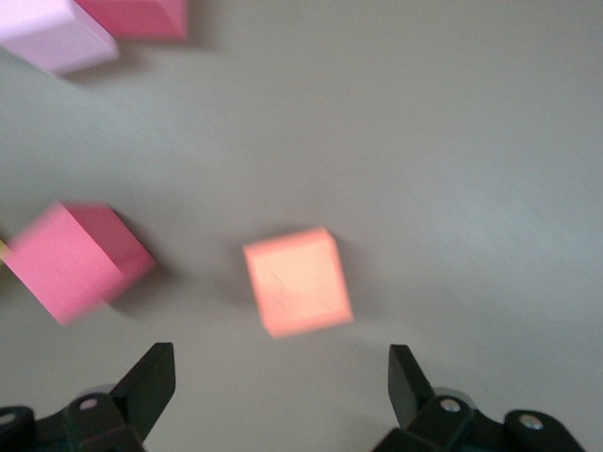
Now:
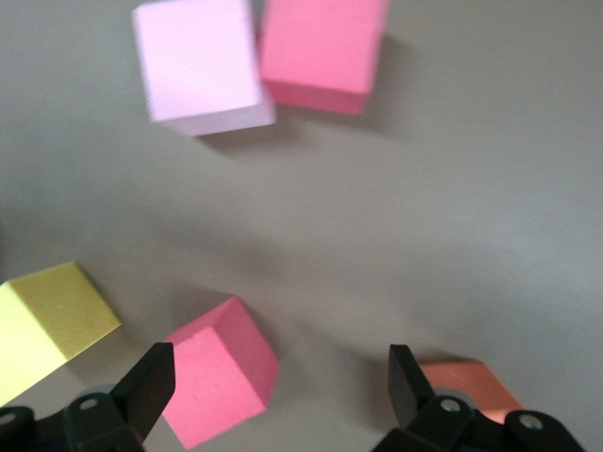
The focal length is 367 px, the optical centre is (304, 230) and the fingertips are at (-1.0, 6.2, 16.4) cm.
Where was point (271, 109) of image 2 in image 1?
[102, 35]
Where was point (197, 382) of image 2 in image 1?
[58, 257]
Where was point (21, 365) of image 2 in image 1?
out of view
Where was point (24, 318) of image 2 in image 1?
out of view
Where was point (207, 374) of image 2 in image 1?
[67, 250]
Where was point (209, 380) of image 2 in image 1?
[70, 255]
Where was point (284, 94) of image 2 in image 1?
[106, 20]
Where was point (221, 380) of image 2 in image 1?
[81, 254]
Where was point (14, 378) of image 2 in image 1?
out of view
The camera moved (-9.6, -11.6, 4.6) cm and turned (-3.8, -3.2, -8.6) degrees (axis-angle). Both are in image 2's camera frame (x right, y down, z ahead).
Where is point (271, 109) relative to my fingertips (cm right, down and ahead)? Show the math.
Same point in image 1: (102, 35)
Lens distortion: small
Without the rotation = (102, 35) rotated by (3.8, 3.2, 8.6) degrees = (154, -19)
Shift in y = -19 - 109 = -128 px
Pixels from centre = -19 - 230 = -249 px
Depth = (focal length * move down - pixels from centre * move ahead) / shift = (367 * (-11.6) - (-249) * 4.6) / (-128) = (-4257.2 - (-1145.4)) / (-128) = -3111.8 / (-128) = 24.3 cm
Right of the camera = (x - centre x) * depth / focal length = (271 - 304) * 24.3 / 367 = -2.2 cm
Down from the camera = (y - centre y) * depth / focal length = (109 - 230) * 24.3 / 367 = -8.0 cm
From the fingertips = (right, down, depth) - fingertips = (-2.2, -8.0, 24.3) - (-1.0, 6.2, 16.4) = (-1.2, -14.2, 7.9) cm
Between the fingers? no
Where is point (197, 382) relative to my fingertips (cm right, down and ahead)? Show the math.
Same point in image 1: (58, 257)
Lens distortion: small
Without the rotation = (58, 257) rotated by (3.8, 3.2, 8.6) degrees = (87, 198)
Shift in y = 198 - 382 = -184 px
Pixels from centre = 198 - 230 = -32 px
Depth = (focal length * move down - pixels from centre * move ahead) / shift = (367 * (-11.6) - (-32) * 4.6) / (-184) = (-4257.2 - (-147.2)) / (-184) = -4110 / (-184) = 22.3 cm
Right of the camera ~ -6.6 cm
Down from the camera ~ 9.4 cm
From the fingertips = (right, down, depth) - fingertips = (-6.6, 9.4, 22.3) - (-1.0, 6.2, 16.4) = (-5.6, 3.2, 5.9) cm
Between the fingers? no
